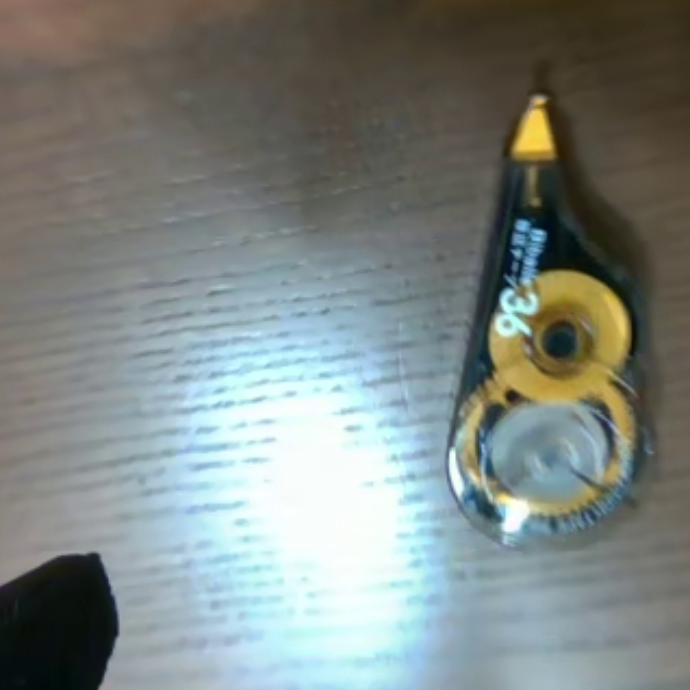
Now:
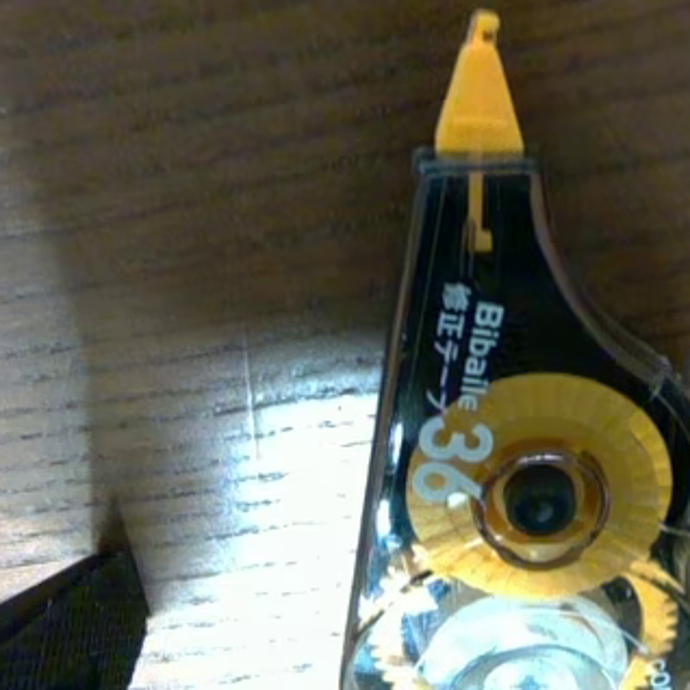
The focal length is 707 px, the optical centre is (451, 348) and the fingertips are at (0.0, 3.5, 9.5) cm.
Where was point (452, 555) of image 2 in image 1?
[513, 373]
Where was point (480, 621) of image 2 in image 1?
[526, 418]
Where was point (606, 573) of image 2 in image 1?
[594, 385]
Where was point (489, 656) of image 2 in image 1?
[530, 440]
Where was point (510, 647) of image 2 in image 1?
[542, 434]
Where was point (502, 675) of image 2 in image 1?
[536, 452]
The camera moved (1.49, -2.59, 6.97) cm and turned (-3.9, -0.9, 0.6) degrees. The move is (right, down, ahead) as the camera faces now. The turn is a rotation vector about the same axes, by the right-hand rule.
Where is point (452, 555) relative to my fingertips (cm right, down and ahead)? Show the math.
Same point in image 1: (513, 373)
Lens distortion: small
Corrected for the turn = (513, 373) rotated by (3.9, 0.9, -0.6) degrees = (524, 324)
Parallax in y = 324 - 555 = -231 px
Pixels from centre = 324 - 348 = -24 px
Depth = (focal length · move down - pixels from centre · move ahead) / parallax = (707 · (-2.59) - (-24) · 6.97) / (-231) = (-1831.13 - (-167.28)) / (-231) = -1663.85 / (-231) = 7.2 cm
Right of the camera = (x - centre x) · depth / focal length = (452 - 451) · 7.2 / 707 = 0.0 cm
Down from the camera = (y - centre y) · depth / focal length = (555 - 348) · 7.2 / 707 = 2.1 cm
From the fingertips = (right, down, depth) - fingertips = (0.0, 2.1, 7.2) - (0.0, 3.5, 9.5) = (0.0, -1.4, -2.3) cm
Between the fingers? no
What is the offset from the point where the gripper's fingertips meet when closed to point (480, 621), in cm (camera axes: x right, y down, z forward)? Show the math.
Same point in image 1: (526, 418)
Lens distortion: small
Corrected for the turn = (526, 418) rotated by (3.9, 0.9, -0.6) degrees = (537, 369)
Parallax in y = 369 - 621 = -252 px
Pixels from centre = 369 - 348 = 21 px
Depth = (focal length · move down - pixels from centre · move ahead) / parallax = (707 · (-2.59) - 21 · 6.97) / (-252) = (-1831.13 - 146.37) / (-252) = -1977.5 / (-252) = 7.8 cm
Right of the camera = (x - centre x) · depth / focal length = (480 - 451) · 7.8 / 707 = 0.3 cm
Down from the camera = (y - centre y) · depth / focal length = (621 - 348) · 7.8 / 707 = 3.0 cm
From the fingertips = (right, down, depth) - fingertips = (0.3, 3.0, 7.8) - (0.0, 3.5, 9.5) = (0.3, -0.5, -1.7) cm
Between the fingers? maybe
